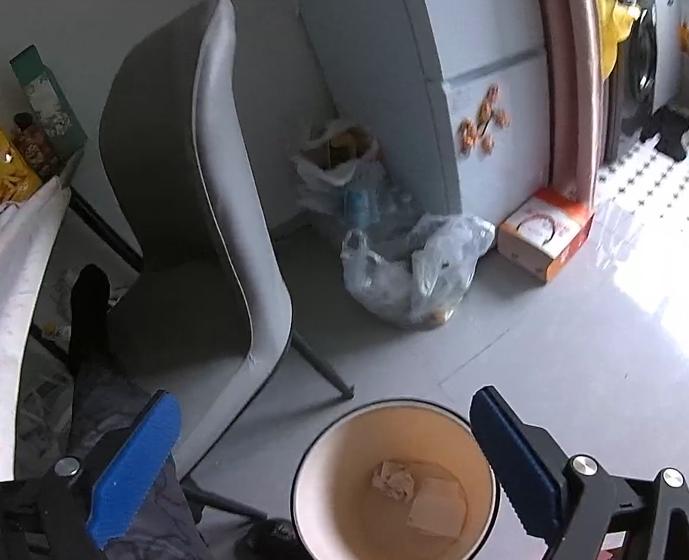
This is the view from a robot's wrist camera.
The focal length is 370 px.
In this image, the depth of the fridge @ (449, 27) is roughly 586 millimeters.
Measured from the camera, the closer of the crumpled wad @ (394, 481) and the grey chair @ (205, 187) is the grey chair.
The camera sees pixel (332, 173) at a depth of 932 millimeters.
